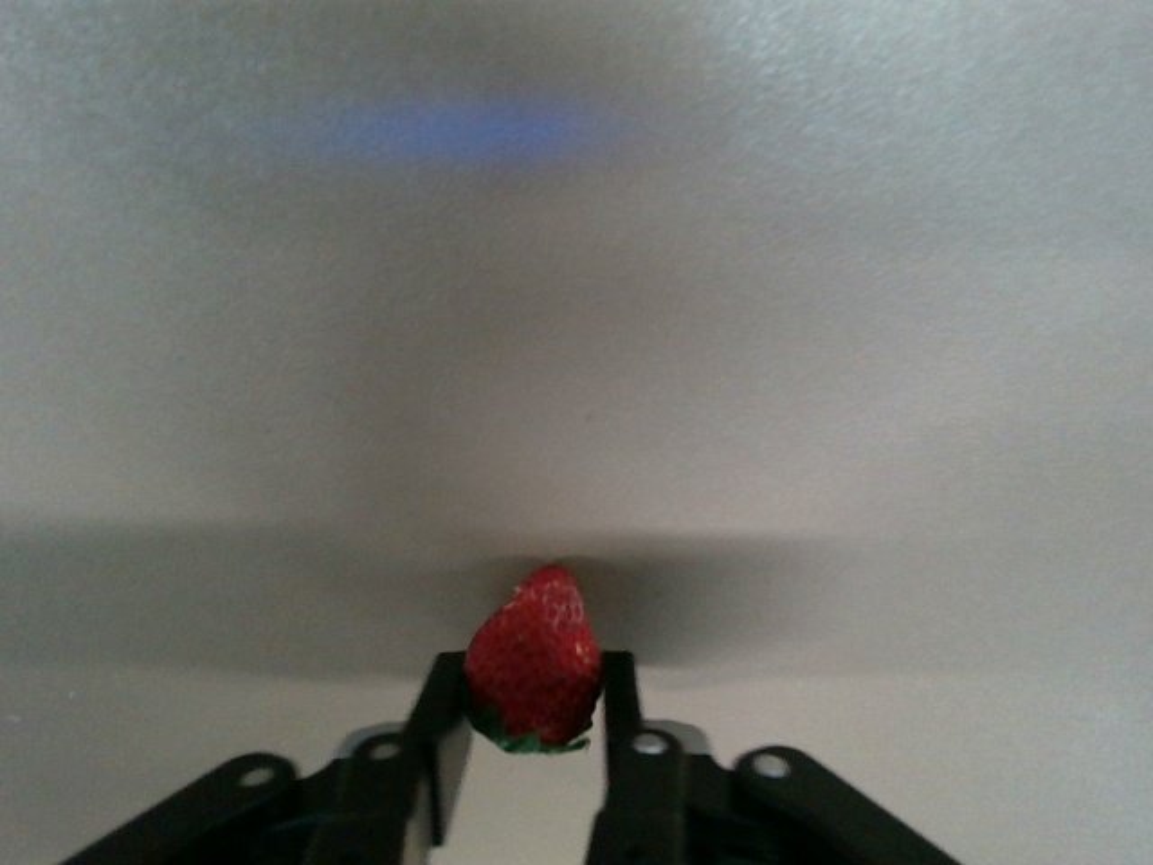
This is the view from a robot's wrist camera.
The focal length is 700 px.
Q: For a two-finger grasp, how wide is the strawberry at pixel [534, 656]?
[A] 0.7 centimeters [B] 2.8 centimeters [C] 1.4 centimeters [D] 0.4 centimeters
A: B
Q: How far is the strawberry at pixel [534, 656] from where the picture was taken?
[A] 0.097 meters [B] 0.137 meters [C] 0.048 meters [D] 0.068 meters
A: B
